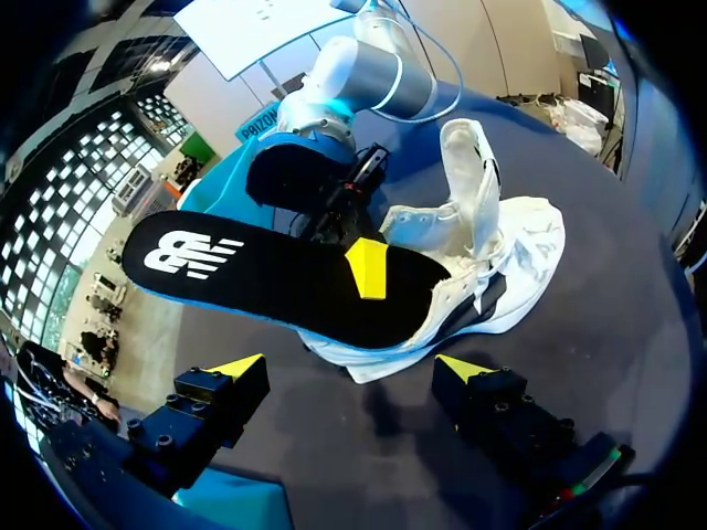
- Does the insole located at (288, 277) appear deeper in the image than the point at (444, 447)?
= No
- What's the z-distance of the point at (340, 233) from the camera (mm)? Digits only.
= 195
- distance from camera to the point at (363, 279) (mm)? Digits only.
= 151
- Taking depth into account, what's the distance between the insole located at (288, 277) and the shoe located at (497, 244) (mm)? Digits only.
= 141
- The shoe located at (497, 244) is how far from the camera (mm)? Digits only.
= 141
